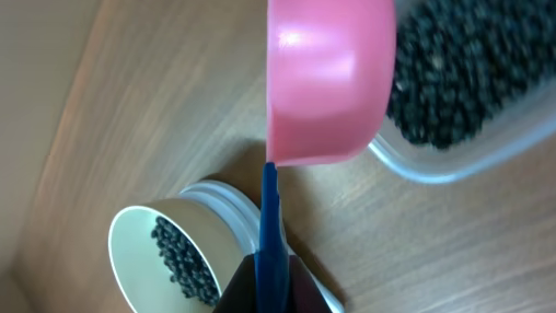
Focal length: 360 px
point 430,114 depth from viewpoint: 24.5 cm
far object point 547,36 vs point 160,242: point 160,242
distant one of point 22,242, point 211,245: point 22,242
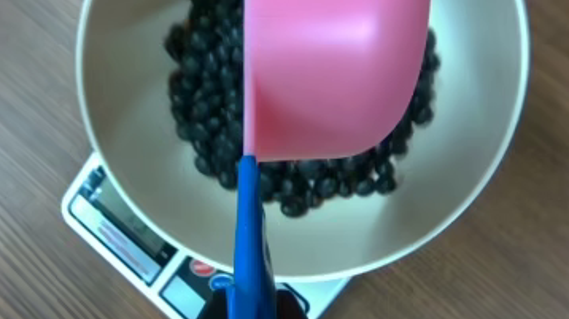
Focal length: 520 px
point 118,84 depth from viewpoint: 21.9 cm
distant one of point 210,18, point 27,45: point 27,45
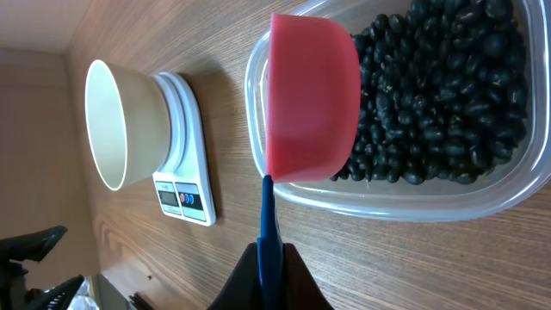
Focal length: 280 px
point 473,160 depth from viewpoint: 12.9 cm
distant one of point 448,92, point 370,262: point 370,262
